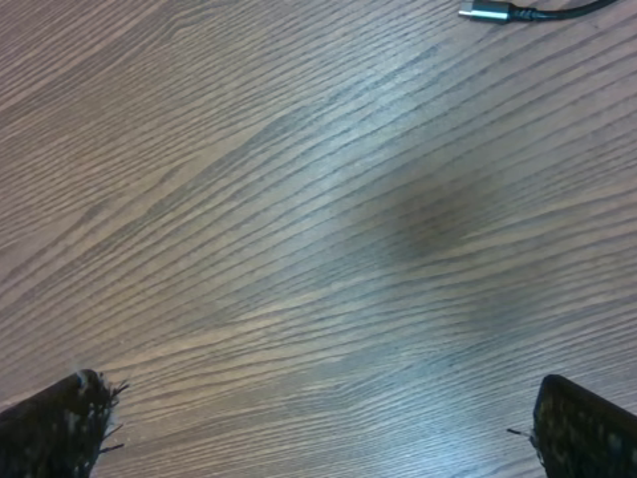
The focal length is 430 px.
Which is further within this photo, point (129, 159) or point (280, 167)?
point (129, 159)

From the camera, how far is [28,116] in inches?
12.86

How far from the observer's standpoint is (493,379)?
0.965 feet

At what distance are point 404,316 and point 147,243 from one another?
19.7cm

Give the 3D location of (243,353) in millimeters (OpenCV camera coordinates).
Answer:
(-57, 87, 328)

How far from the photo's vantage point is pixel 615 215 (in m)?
0.260

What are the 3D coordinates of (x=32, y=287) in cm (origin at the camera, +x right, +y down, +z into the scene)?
(-23.4, 4.0, 35.5)

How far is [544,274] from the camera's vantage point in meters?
0.275

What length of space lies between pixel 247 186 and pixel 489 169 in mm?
162

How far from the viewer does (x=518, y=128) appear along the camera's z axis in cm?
26.2

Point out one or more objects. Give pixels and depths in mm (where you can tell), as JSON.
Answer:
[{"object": "wooden table", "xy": [239, 199], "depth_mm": 306}, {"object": "cables", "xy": [559, 11]}]

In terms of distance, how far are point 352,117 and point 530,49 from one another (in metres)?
0.114

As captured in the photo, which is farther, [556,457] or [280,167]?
[280,167]

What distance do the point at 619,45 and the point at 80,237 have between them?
0.388 m

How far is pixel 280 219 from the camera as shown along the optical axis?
303 mm

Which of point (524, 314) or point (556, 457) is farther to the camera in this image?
point (524, 314)

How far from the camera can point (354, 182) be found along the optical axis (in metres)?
0.288

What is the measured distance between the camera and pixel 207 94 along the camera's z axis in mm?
297
